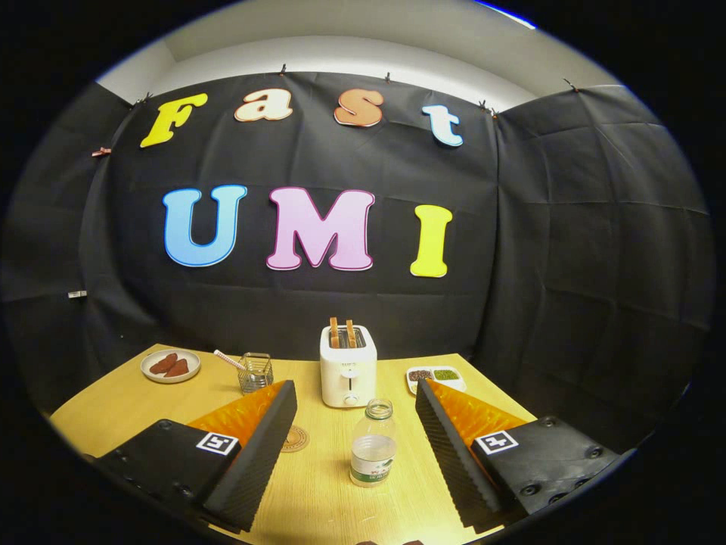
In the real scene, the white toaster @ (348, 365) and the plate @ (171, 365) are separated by 54.4 cm, point to point.
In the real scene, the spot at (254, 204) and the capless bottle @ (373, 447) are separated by 78.7 cm, point to point.
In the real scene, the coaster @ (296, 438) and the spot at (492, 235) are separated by 103.4 cm, point to point.
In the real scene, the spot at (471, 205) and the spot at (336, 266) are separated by 61.1 cm, point to point.
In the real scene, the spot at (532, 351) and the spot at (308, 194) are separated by 105.9 cm, point to point.
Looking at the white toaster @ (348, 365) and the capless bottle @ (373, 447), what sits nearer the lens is the capless bottle.
